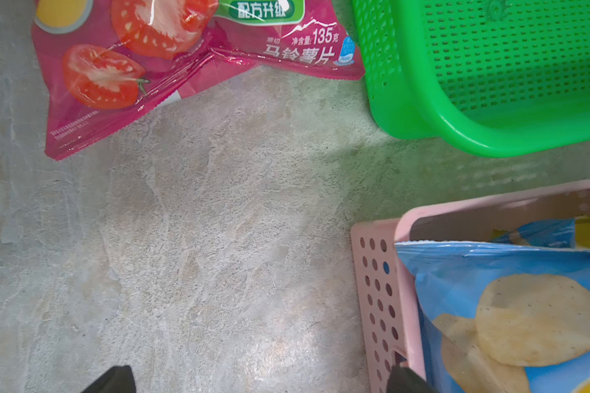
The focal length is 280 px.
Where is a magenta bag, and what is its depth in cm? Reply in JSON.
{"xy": [145, 31], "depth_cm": 13.8}
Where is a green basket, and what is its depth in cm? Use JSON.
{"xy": [516, 56], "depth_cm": 28.1}
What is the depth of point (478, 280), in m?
0.146
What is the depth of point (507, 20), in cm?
27.8
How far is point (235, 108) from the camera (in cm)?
22.8
